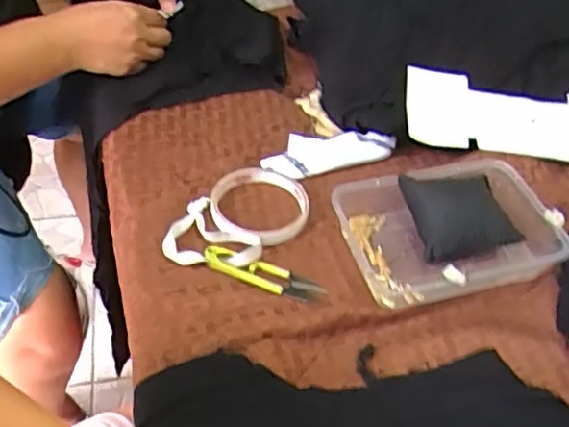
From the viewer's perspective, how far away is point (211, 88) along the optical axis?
2.221ft

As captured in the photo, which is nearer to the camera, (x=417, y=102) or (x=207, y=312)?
(x=207, y=312)

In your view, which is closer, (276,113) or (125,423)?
(125,423)

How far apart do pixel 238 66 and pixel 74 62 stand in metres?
0.17

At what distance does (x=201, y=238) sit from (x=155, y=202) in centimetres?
5.9

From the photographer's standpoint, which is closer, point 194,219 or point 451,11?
point 194,219

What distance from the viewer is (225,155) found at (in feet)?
1.91

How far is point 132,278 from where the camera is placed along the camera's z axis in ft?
1.61

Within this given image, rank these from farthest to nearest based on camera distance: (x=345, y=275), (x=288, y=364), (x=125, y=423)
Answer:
(x=125, y=423) > (x=345, y=275) > (x=288, y=364)

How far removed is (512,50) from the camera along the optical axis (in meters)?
0.62

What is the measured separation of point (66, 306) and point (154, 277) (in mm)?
333

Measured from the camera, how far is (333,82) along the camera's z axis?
2.472 ft

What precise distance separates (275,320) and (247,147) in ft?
0.62

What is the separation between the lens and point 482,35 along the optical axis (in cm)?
61.2

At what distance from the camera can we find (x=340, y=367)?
459 mm

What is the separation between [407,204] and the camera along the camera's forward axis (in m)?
0.53

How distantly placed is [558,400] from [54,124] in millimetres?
743

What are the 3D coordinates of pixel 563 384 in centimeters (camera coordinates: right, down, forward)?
(21.0, 12.8, 46.4)

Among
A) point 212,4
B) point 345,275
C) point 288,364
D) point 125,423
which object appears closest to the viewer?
point 288,364

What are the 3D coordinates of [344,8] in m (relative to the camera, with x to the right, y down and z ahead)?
(0.067, -0.230, 0.694)

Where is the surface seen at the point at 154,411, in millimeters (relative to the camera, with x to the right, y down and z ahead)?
(-88, 133, 417)

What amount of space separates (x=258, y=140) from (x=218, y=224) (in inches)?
4.54

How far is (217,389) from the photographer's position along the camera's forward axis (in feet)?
1.41
